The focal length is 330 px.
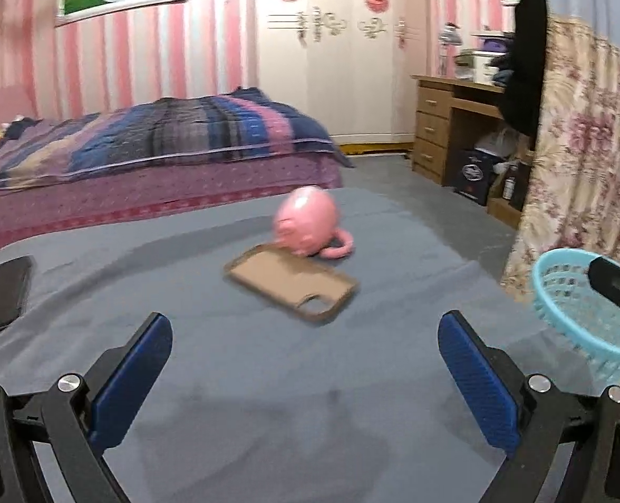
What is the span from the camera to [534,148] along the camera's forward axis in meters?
1.12

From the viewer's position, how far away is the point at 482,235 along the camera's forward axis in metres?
1.49

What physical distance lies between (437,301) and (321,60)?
2.45 meters

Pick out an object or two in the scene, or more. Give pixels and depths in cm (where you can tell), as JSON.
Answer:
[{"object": "pink mug", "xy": [309, 222], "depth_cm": 38.9}, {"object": "brown phone case", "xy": [293, 285], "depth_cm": 36.3}, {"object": "striped quilt", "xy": [156, 142], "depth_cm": 101.5}, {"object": "wooden desk", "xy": [456, 121], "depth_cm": 184.3}, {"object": "black phone", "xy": [6, 293]}, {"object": "basket", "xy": [578, 311]}]

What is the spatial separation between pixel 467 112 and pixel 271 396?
2.15 metres

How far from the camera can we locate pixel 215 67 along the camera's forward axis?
2.52 meters

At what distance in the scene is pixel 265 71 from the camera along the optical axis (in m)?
2.15

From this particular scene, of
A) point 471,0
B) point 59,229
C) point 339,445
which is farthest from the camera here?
point 471,0

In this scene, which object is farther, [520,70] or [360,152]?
[360,152]

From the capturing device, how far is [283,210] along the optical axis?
402mm

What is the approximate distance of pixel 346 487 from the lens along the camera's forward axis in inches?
6.93

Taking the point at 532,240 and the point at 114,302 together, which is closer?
the point at 114,302

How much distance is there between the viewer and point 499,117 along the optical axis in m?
1.42

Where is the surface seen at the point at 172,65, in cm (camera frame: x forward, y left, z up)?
(237.5, 123.1, 164.6)

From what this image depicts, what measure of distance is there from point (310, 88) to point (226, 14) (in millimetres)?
1129

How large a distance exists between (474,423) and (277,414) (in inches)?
6.13

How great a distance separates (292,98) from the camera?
7.630 feet

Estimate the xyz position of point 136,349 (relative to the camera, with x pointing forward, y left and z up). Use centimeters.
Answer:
(8.5, 5.2, -3.1)
